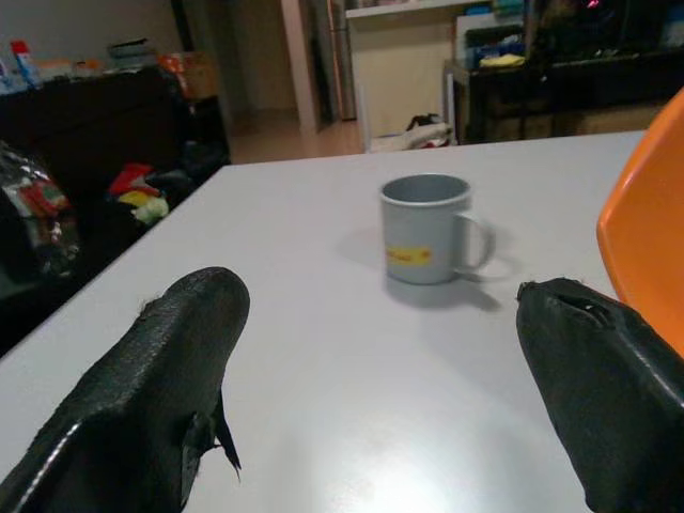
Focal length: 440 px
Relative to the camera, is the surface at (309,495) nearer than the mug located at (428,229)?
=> yes
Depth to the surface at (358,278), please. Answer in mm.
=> It's 402 millimeters away.
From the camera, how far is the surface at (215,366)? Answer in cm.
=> That's 8.2 centimeters.
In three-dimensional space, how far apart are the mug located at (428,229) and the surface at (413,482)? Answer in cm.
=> That's roughly 18.9 centimeters.
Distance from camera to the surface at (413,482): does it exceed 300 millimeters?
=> no
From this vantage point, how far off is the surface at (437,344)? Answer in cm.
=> Depth: 31.3 centimeters.
